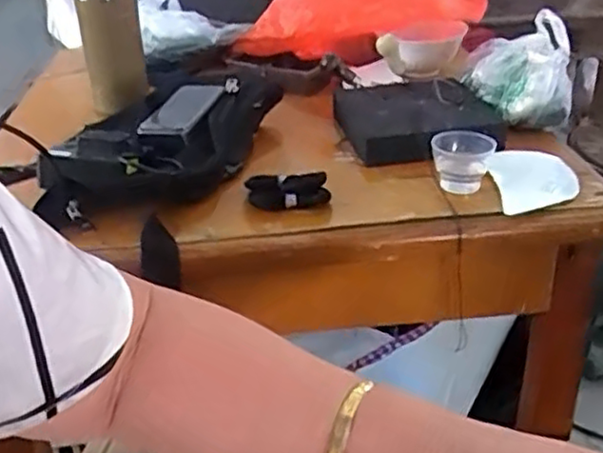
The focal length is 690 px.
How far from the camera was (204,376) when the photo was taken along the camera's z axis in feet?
1.213

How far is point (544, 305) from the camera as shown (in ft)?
2.105

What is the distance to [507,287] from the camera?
61.8 centimetres

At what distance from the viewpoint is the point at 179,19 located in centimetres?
94.2

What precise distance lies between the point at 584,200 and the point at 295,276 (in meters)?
0.261

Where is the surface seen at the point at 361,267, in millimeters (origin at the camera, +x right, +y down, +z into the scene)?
(52, 35, 592)

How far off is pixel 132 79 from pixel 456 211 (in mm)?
422

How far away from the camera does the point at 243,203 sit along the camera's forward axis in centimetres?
61.5

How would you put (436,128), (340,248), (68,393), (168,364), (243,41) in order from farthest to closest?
1. (243,41)
2. (436,128)
3. (340,248)
4. (168,364)
5. (68,393)

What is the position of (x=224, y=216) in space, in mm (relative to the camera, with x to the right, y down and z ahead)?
(-66, -9, 598)

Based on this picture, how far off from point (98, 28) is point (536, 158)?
1.652 feet

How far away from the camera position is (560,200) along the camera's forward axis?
60.4 cm

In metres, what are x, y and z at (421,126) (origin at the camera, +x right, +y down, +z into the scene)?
(0.117, -0.098, 0.665)

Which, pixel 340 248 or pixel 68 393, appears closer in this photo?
pixel 68 393

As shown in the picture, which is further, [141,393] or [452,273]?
[452,273]

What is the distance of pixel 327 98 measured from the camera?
0.811 meters

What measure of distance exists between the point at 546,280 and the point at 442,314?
0.320 feet

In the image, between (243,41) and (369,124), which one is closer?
(369,124)

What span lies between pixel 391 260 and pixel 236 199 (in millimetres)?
149

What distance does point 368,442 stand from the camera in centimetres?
34.1

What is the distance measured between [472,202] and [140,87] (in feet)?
1.367

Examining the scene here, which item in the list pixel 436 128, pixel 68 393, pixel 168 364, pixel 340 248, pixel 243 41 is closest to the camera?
pixel 68 393

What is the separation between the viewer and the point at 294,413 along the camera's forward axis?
0.349 metres
